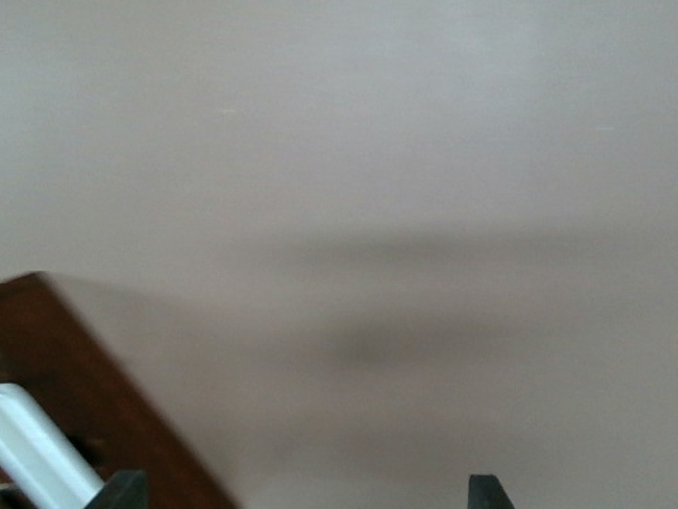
* **closer to camera (the spot at pixel column 224, row 416 vs the spot at pixel column 243, row 172):** The spot at pixel column 243, row 172.
* **depth difference (the spot at pixel column 285, row 341 farther than the spot at pixel column 413, row 65):** 8.8 centimetres.
* **depth of the spot at pixel column 333, row 357:** 53.4 centimetres.
* **the spot at pixel column 224, row 416 distance from the spot at pixel column 27, row 320:** 21.4 centimetres.
* **sensor-to-spot at pixel column 179, row 365 distance:** 56.5 centimetres.
* **the spot at pixel column 27, row 320 depth:** 51.7 centimetres.
